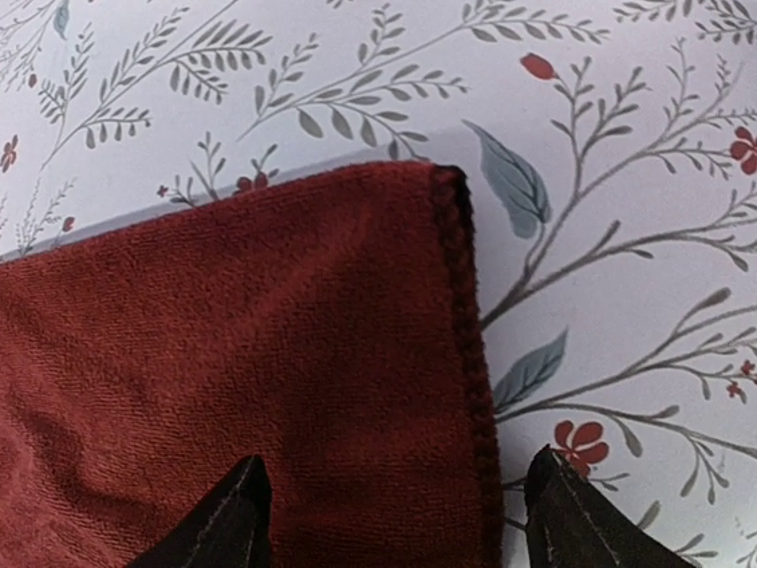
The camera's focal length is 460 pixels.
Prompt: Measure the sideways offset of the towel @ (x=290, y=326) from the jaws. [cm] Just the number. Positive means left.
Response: 2.5

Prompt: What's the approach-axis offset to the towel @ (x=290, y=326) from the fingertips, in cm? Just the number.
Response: 2.3

